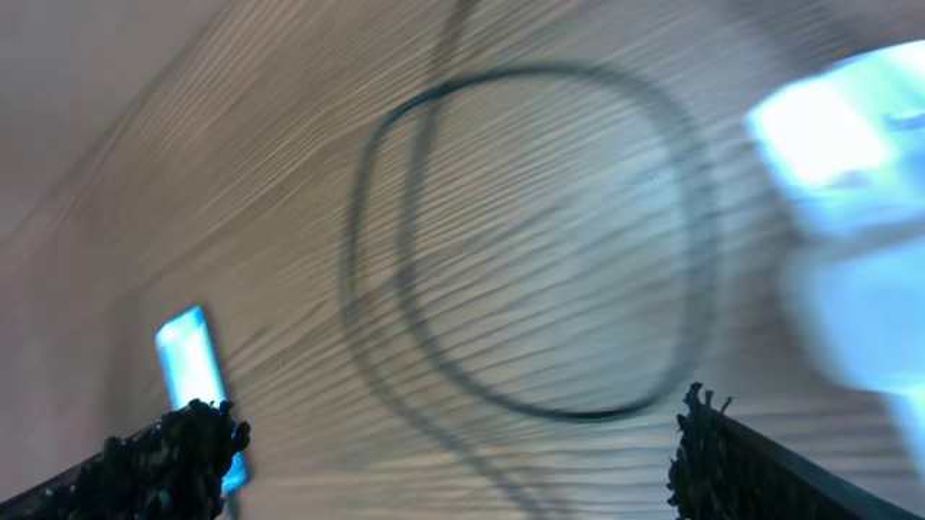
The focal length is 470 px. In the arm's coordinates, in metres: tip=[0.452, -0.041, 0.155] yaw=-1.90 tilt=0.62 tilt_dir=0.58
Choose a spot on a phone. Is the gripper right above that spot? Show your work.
Phone: pixel (184, 338)
Spot straight below the gripper: (617, 308)
Gap right in the image ~ -0.372 m
Gap up in the image ~ -0.061 m
Image right, in the arm's axes = (cos(yaw), sin(yaw)) = (cos(-1.90), sin(-1.90)) = (-0.323, -0.946)
Image up, in the arm's axes = (-sin(yaw), cos(yaw)) = (0.946, -0.323)
Move = gap right * image right + gap up * image up = -0.372 * (-0.323, -0.946) + (-0.061) * (0.946, -0.323) = (0.062, 0.372) m
Goal = tip + move = (0.452, -0.041) + (0.062, 0.372) = (0.514, 0.331) m
Distance to move = sqrt(0.062**2 + 0.372**2) = 0.377 m
Lined up (within 0.02 m)? 0.377 >= 0.02, so no
